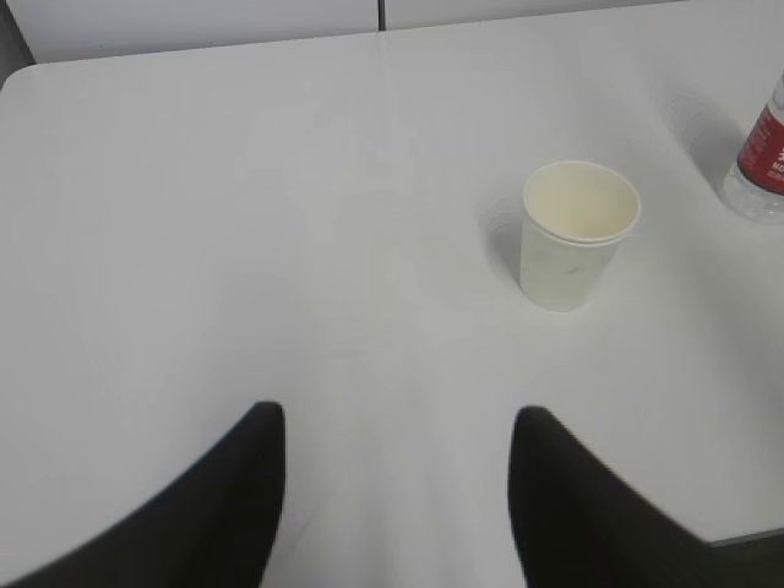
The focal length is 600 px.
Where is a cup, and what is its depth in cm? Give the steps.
Pixel: (581, 207)
Endpoints: (576, 307), (583, 162)
Size in pixels = √((583 - 576)² + (307 - 162)²) = 145 px
Real size ≈ 10.0 cm
Distance from the camera = focal length · real size / size in pixels = 600 · 10.0 / 145 = 41.4 cm
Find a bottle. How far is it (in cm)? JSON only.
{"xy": [752, 192], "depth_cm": 46.0}
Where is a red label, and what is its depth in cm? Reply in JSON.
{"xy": [761, 159], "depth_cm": 43.6}
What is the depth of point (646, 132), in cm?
54.9
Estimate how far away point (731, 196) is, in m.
0.48
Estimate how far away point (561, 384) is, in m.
0.39
